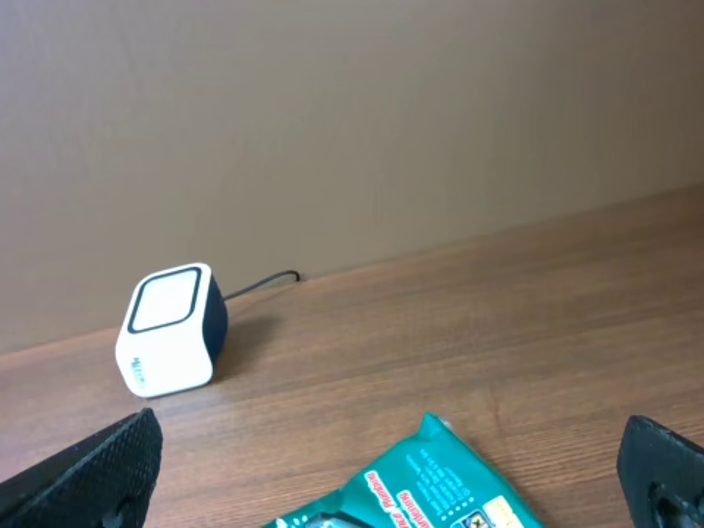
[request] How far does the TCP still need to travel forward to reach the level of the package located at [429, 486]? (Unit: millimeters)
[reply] Close to 120 mm.
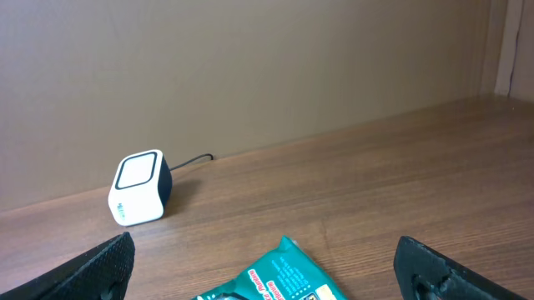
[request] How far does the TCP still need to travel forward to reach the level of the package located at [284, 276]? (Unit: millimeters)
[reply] Close to 120 mm.
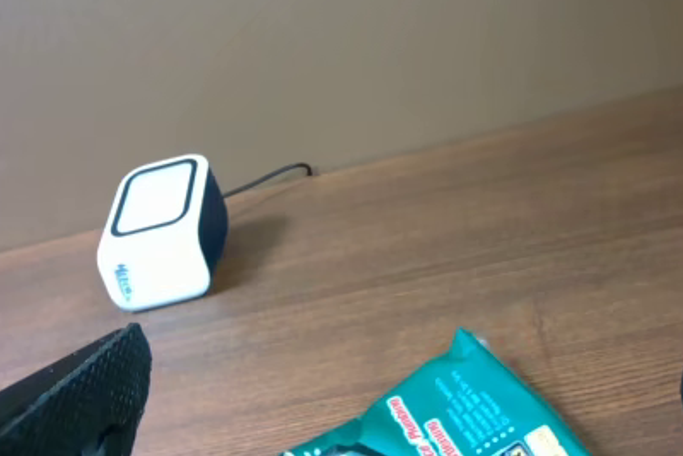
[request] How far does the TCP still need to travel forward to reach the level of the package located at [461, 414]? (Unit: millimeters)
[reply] Close to 120 mm.
